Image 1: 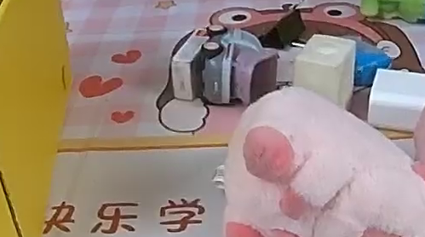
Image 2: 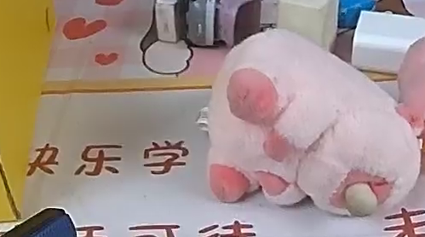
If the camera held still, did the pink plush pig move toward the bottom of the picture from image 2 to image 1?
yes
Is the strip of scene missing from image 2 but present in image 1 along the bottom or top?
top
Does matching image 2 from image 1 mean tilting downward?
yes
